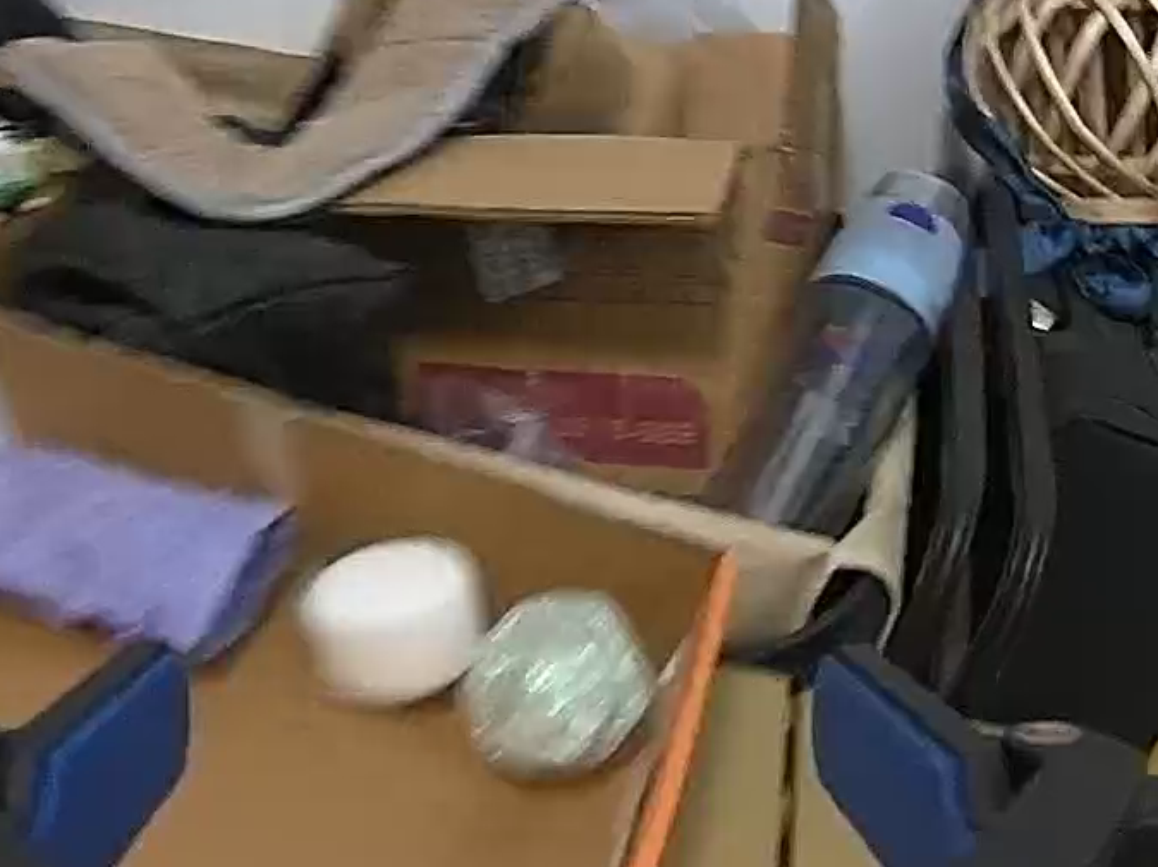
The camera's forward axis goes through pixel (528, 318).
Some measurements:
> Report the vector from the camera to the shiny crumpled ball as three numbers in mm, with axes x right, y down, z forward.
(17, 100, 398)
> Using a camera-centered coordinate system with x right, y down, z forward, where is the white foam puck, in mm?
(-39, 86, 433)
